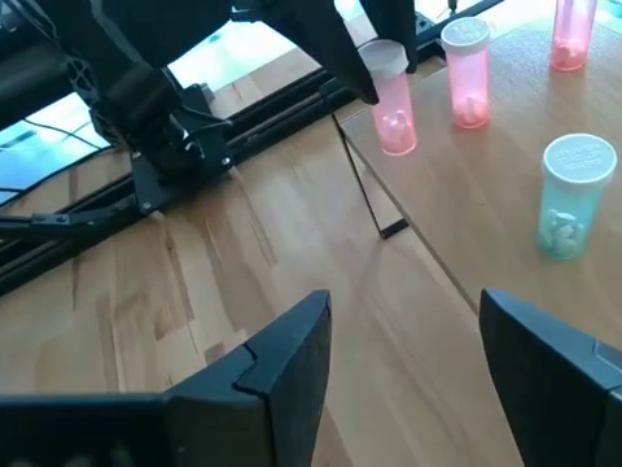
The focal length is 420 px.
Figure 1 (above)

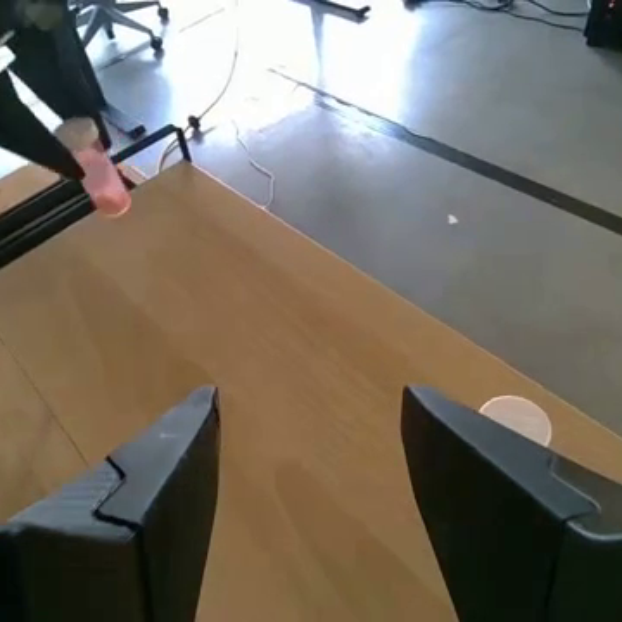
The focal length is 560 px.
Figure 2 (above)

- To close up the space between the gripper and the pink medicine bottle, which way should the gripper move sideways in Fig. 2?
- Left.
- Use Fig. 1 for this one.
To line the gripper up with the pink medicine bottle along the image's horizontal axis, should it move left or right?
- Right.
